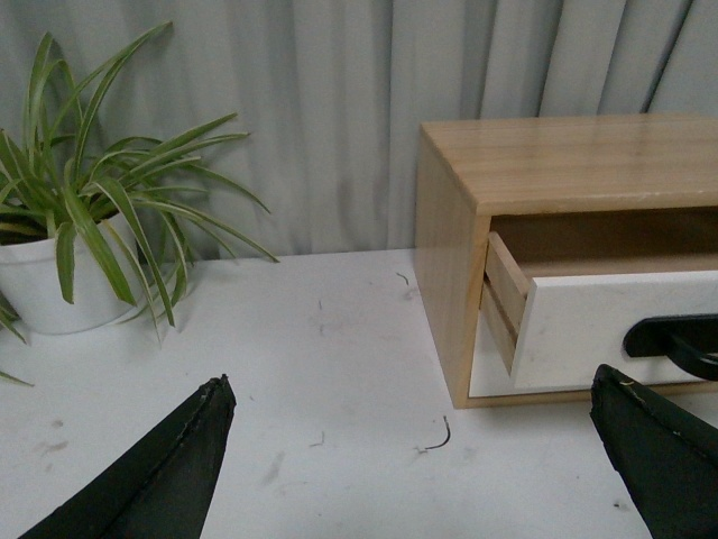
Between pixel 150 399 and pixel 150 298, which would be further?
pixel 150 298

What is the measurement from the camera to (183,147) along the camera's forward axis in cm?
56.5

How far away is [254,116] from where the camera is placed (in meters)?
0.574

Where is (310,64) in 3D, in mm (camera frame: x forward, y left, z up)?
(538, 59, 255)

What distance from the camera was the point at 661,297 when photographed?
0.252 metres

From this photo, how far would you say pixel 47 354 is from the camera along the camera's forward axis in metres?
0.507

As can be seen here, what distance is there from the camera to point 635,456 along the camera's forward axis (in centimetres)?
8.5

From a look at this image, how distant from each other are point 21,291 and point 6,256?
0.053m

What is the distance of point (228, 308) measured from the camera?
0.574 m

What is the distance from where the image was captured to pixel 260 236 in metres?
0.671

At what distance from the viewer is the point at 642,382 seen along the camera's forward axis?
28.7 centimetres

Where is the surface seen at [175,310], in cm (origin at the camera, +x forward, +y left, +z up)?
(57.4, 23.6, -4.5)

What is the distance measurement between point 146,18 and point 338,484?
53.7 centimetres

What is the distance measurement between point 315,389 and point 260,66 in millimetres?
390

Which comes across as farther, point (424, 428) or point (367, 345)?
point (367, 345)

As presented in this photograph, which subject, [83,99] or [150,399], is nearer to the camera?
[150,399]

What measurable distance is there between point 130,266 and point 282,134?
0.828 feet

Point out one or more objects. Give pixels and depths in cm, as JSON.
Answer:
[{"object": "drawer", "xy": [606, 330], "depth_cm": 26.2}, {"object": "potted spider plant", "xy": [79, 225], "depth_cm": 44.8}]
